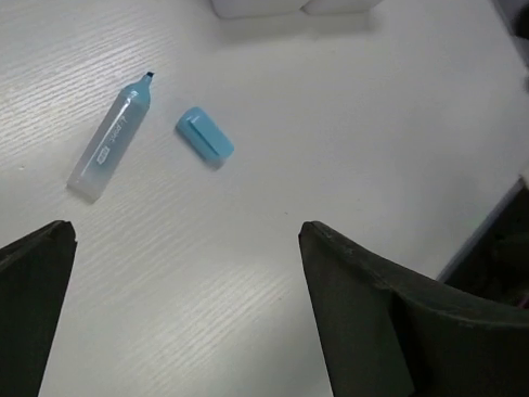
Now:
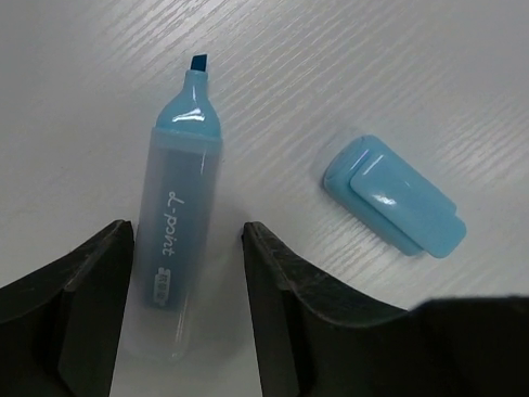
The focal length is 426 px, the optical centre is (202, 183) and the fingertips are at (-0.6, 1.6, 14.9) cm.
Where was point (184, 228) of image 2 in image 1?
[123, 133]
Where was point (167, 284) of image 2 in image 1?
[106, 154]
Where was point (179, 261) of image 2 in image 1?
[115, 145]
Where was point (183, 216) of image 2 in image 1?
[124, 128]
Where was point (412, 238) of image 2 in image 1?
[213, 148]
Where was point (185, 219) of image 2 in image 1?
[125, 129]
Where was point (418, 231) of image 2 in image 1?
[217, 146]
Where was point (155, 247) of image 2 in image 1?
[105, 137]
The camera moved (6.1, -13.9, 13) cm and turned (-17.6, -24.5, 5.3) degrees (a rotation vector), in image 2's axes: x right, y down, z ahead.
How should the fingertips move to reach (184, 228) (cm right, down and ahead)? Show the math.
In image 1: (123, 133)
Lens distortion: small
Without the rotation = (123, 133) rotated by (17.6, 24.5, -5.3) degrees = (299, -13)
Parallax in y = -13 - 228 = -241 px
Pixels from centre = -13 - 183 = -196 px
Depth = (focal length * move down - pixels from centre * move ahead) / parallax = (426 * (-13.9) - (-196) * 13) / (-241) = (-5921.4 - (-2548)) / (-241) = -3373.4 / (-241) = 14.0 cm
Right of the camera = (x - centre x) * depth / focal length = (184 - 202) * 14.0 / 426 = -0.6 cm
Down from the camera = (y - centre y) * depth / focal length = (228 - 183) * 14.0 / 426 = 1.5 cm
From the fingertips = (right, down, depth) - fingertips = (-0.6, 1.5, 14.0) - (-0.6, 1.6, 14.9) = (0.0, -0.1, -0.9) cm
Between the fingers? yes
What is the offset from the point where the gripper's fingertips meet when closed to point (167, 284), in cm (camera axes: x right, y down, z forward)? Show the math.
In image 1: (106, 154)
Lens distortion: small
Without the rotation = (106, 154) rotated by (17.6, 24.5, -5.3) degrees = (283, 15)
Parallax in y = 15 - 284 = -269 px
Pixels from centre = 15 - 183 = -168 px
Depth = (focal length * move down - pixels from centre * move ahead) / parallax = (426 * (-13.9) - (-168) * 13) / (-269) = (-5921.4 - (-2184)) / (-269) = -3737.4 / (-269) = 13.9 cm
Right of the camera = (x - centre x) * depth / focal length = (167 - 202) * 13.9 / 426 = -1.1 cm
Down from the camera = (y - centre y) * depth / focal length = (284 - 183) * 13.9 / 426 = 3.3 cm
From the fingertips = (right, down, depth) - fingertips = (-1.1, 3.3, 13.9) - (-0.6, 1.6, 14.9) = (-0.5, 1.7, -1.0) cm
Between the fingers? yes
